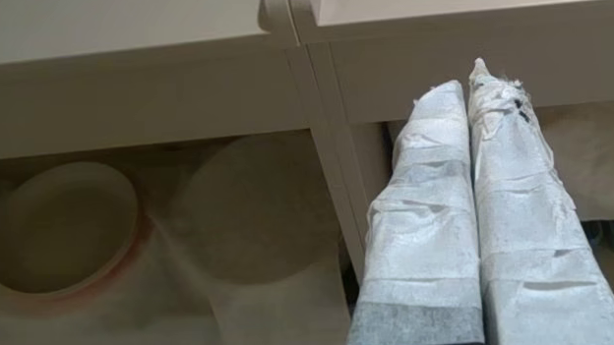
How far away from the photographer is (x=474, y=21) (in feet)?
1.218

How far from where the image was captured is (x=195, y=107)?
453 mm

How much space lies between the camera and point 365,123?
464 mm

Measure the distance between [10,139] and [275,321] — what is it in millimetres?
381

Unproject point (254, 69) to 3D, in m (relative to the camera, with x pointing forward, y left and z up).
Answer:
(0.418, 0.033, 0.068)

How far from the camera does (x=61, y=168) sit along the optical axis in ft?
3.003

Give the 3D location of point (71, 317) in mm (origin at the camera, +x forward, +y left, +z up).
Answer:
(817, 274, -171)

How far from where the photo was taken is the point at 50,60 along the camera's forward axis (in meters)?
0.420

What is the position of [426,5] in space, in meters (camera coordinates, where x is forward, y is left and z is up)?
(0.379, -0.074, 0.104)

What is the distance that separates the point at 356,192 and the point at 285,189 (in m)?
0.313

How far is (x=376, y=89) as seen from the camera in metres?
0.431

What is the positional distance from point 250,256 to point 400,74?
433 millimetres

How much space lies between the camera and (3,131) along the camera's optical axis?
0.484 metres

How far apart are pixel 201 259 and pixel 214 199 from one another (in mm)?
87

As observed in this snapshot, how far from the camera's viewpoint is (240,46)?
0.401 meters

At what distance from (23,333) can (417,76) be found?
632 mm

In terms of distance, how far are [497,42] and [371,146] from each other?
167mm

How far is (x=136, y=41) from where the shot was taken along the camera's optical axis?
1.349 feet
